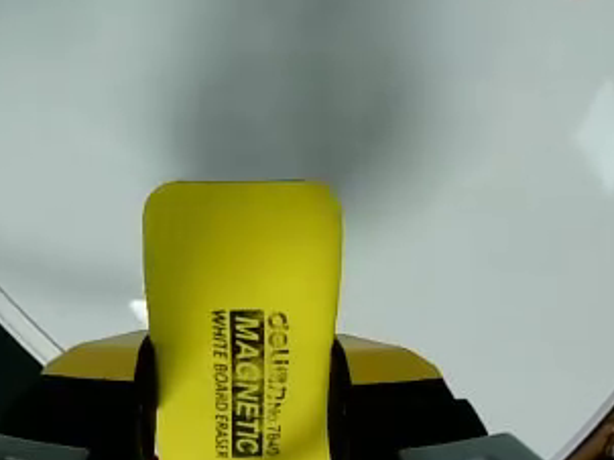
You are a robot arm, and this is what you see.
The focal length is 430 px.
Along the camera's viewing axis, pixel (549, 115) is nineteen centimetres out.
Of pixel (517, 133) and pixel (188, 326), the more remote from the camera is pixel (517, 133).
The camera's distance to pixel (259, 416) comes out to nine centimetres.
Pixel (232, 39) is at a depth of sixteen centimetres.
The picture puts pixel (175, 277) at a depth of nine centimetres.
The camera is separated from pixel (84, 39) by fifteen centimetres.
